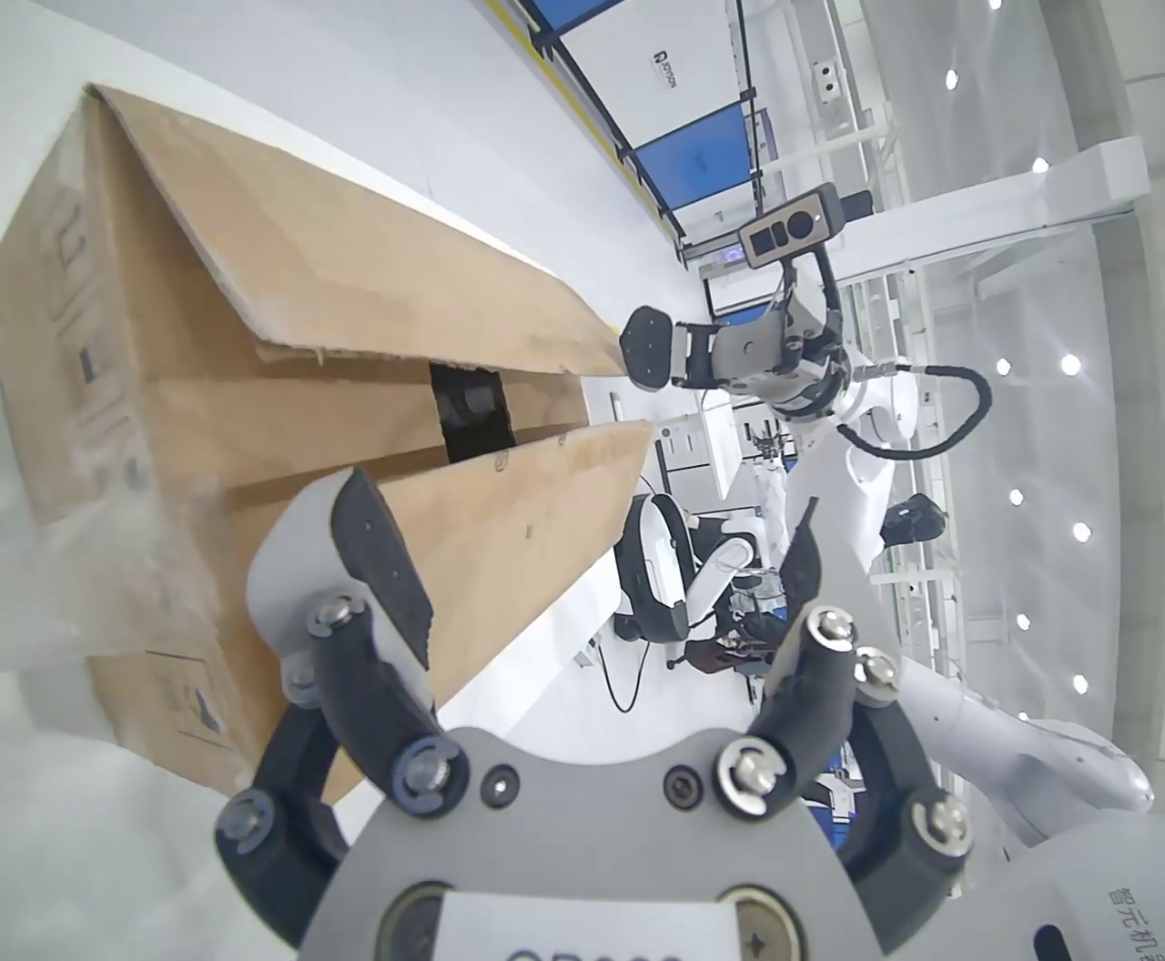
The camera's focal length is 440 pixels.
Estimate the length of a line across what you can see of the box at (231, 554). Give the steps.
Physical size ~ 27.6 cm
Opposite edges: (138, 753), (397, 202)
Apparent size = sqrt((397 - 138)**2 + (753 - 202)**2) = 609 px
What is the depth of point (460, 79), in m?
1.653
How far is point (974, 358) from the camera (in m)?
6.929
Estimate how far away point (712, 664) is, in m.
2.686
